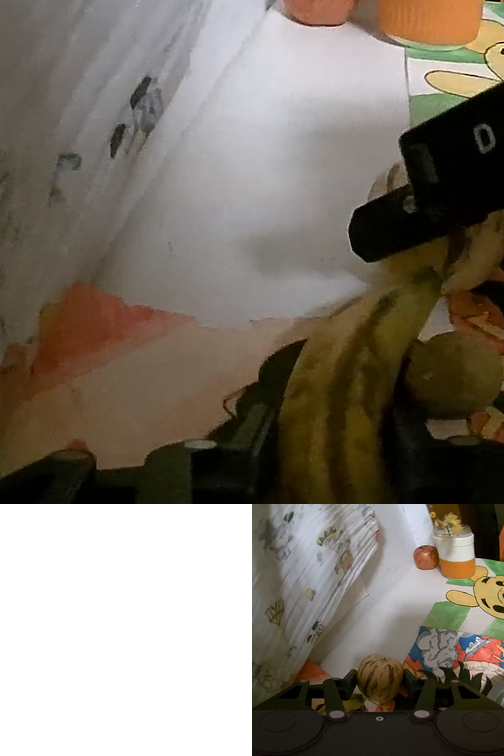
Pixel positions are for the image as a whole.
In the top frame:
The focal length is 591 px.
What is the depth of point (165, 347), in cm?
19.2
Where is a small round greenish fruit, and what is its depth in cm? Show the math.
Position in the image: (455, 373)
Edge pixels: (440, 334), (468, 416)
Size in the image = sqrt((468 - 440)**2 + (416 - 334)**2) = 87 px
Actual size ~ 2.6 cm
Depth = focal length * actual size / size in the image = 591 * 2.6 / 87 = 17.7 cm
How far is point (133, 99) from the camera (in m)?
0.19
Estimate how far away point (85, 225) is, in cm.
16.8
